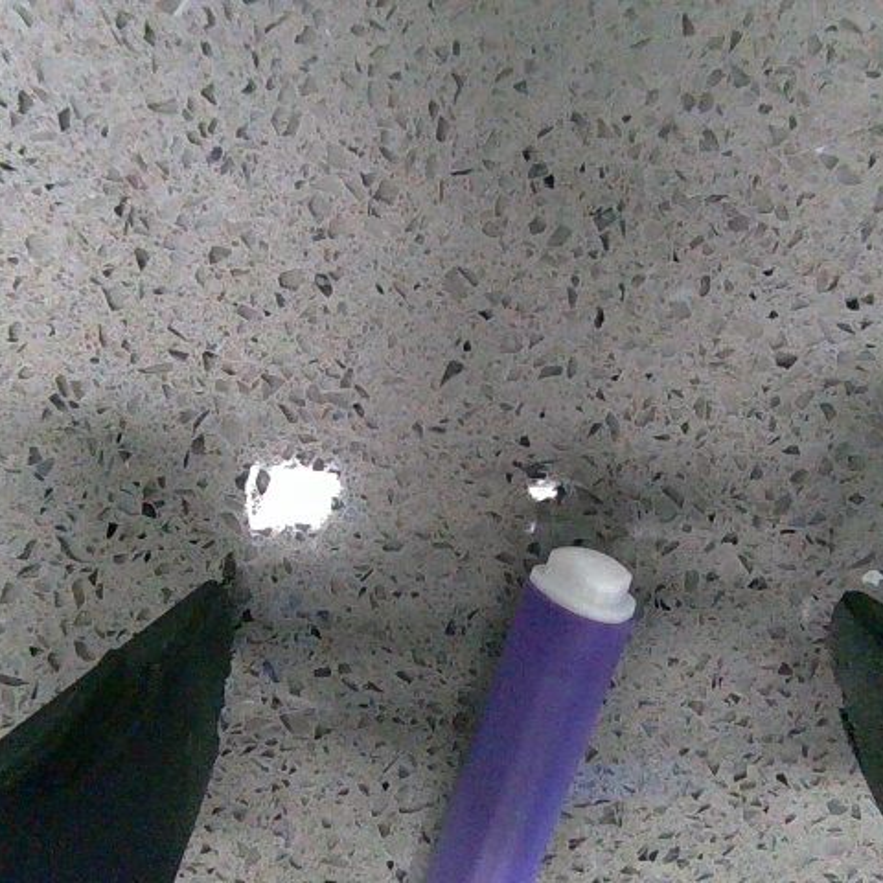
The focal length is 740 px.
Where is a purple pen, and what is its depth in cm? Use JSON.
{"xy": [573, 620], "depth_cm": 9.6}
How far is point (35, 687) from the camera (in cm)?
10.2
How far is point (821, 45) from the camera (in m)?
0.098
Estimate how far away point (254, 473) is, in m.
0.100
